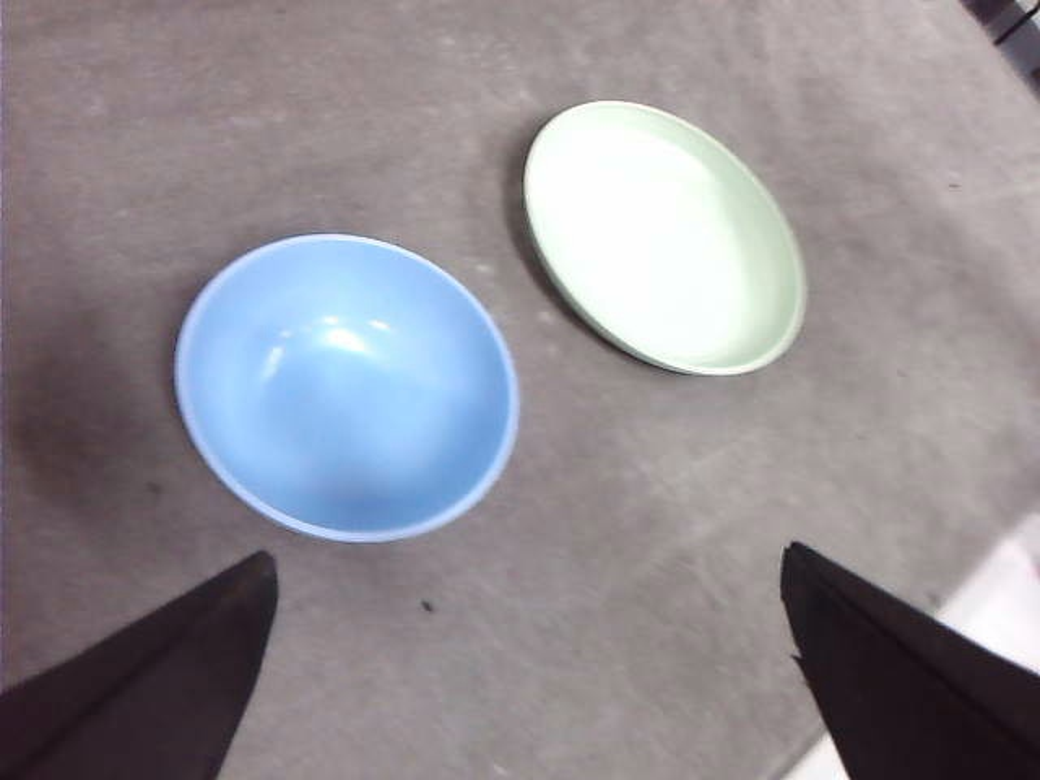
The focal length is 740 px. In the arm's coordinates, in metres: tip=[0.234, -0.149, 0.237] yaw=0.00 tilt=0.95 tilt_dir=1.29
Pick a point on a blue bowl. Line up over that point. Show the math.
Blue bowl: at (348, 397)
Spot straight below the gripper: (342, 726)
Offset right in the image ≈ -0.018 m
Offset up in the image ≈ 0.139 m
Image right, in the arm's axes = (cos(yaw), sin(yaw)) = (cos(0.00), sin(0.00)) = (1.000, 0.000)
Image up, in the arm's axes = (-sin(yaw), cos(yaw)) = (0.000, 1.000)
Move = offset right × image right + offset up × image up = -0.018 × (1.000, 0.000) + 0.139 × (0.000, 1.000) = (-0.018, 0.139) m
Target = tip + move = (0.234, -0.149) + (-0.018, 0.139) = (0.216, -0.010) m
Length of the move = √((-0.018)² + 0.139²) = 0.140 m
Already lined up (within 0.02 m)? 0.140 ≥ 0.02, so no
